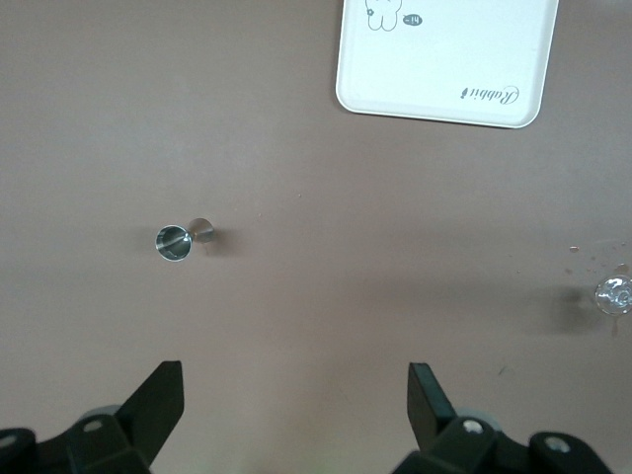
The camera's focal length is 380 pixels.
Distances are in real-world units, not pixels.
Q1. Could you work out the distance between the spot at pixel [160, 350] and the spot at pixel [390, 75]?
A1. 576 mm

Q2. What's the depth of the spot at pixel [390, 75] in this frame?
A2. 572 mm

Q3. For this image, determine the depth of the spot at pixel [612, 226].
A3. 609 mm

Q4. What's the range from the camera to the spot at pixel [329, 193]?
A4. 602 mm

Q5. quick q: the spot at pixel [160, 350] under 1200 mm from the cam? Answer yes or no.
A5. yes

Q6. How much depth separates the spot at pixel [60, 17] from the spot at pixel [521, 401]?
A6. 93 mm

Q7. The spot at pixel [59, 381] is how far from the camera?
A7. 649 mm

